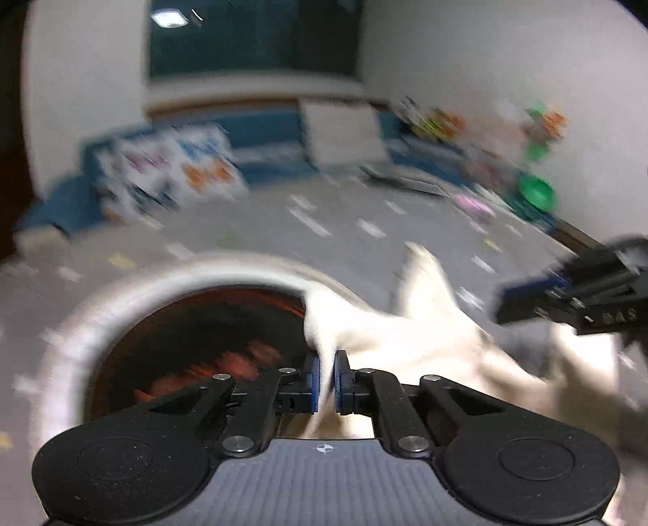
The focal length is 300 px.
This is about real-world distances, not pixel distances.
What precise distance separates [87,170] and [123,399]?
1.631 meters

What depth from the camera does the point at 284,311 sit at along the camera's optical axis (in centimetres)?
26.2

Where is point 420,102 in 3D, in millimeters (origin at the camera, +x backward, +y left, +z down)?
(-2085, -780, -1505)

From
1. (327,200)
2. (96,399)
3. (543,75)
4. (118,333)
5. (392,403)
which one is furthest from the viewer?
(543,75)

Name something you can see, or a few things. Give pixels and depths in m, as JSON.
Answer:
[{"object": "cream garment", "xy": [405, 335], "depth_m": 0.205}]

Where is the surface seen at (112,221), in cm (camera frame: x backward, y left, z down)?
(-106.4, 94.5, -27.7)

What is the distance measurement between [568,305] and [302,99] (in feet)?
8.494

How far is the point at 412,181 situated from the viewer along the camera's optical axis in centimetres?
55.8

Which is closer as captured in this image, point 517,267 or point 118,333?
point 118,333

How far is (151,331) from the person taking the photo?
22.6 cm

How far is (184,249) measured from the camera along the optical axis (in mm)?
328

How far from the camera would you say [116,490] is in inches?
1.39

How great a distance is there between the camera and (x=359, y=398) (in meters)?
0.098

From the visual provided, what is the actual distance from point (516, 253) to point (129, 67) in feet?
6.436

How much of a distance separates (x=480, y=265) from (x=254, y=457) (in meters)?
0.363

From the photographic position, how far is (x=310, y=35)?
2.060 m

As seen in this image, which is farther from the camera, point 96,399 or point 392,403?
point 96,399

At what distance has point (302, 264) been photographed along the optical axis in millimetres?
318
